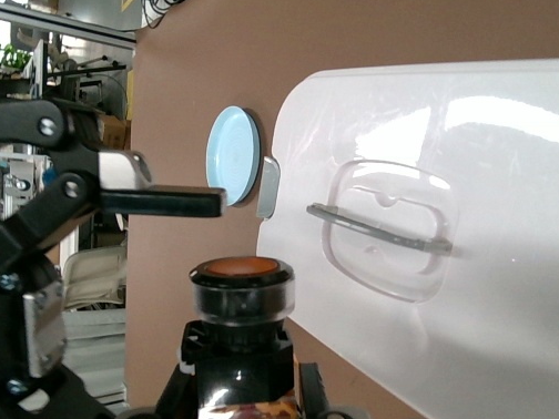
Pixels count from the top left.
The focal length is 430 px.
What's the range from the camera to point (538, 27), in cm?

about 38.8cm

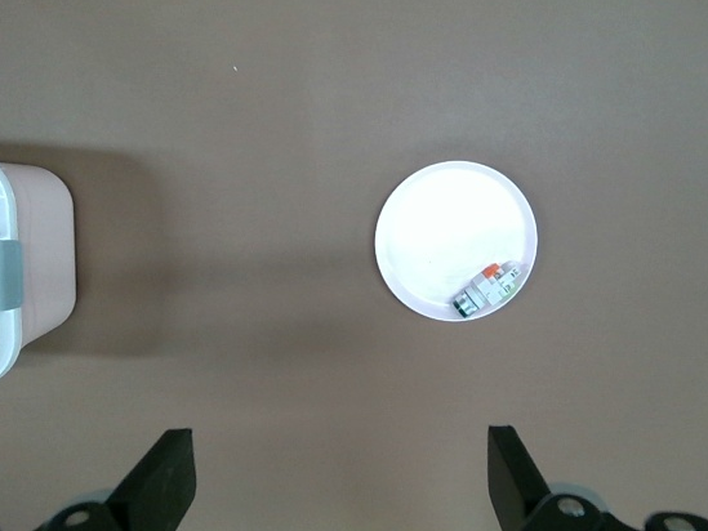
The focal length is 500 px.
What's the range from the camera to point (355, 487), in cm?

about 64.8cm

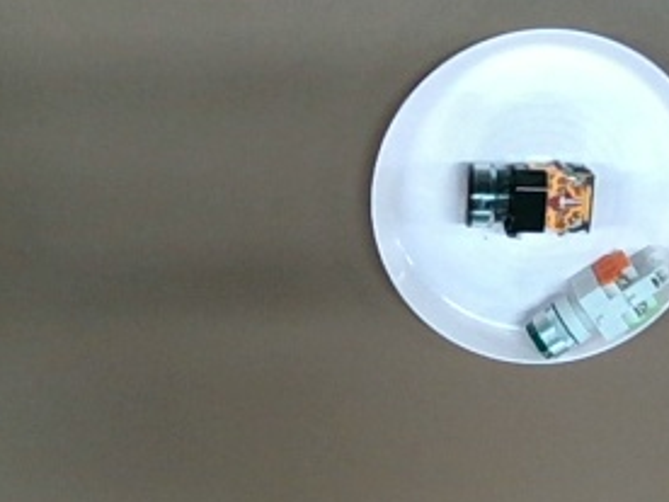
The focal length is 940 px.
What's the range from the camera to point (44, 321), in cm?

about 56.7cm

